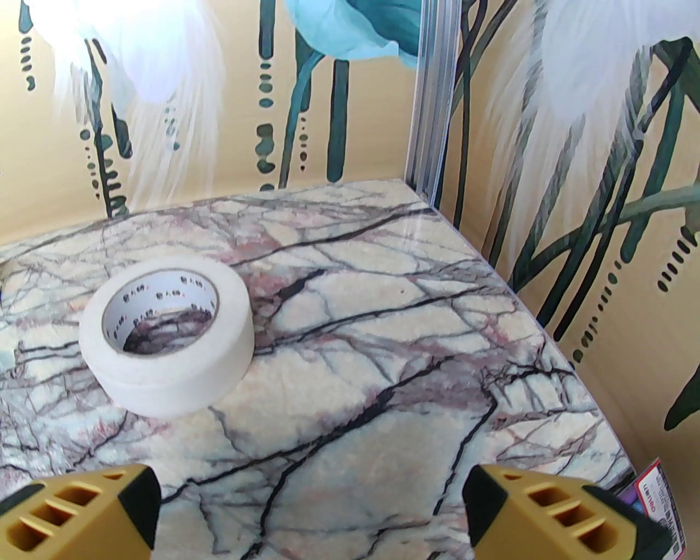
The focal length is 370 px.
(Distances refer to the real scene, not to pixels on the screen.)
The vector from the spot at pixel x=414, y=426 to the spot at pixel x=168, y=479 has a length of 0.143 m.
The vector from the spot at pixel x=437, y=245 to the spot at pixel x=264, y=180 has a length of 0.225 m.
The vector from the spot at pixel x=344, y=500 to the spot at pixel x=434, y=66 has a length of 0.452 m.
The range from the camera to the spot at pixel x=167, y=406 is 0.190 m.
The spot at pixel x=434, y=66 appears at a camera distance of 0.373 m.
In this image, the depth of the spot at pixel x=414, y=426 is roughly 0.197 m.
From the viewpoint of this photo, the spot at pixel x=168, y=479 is 0.165 m away.
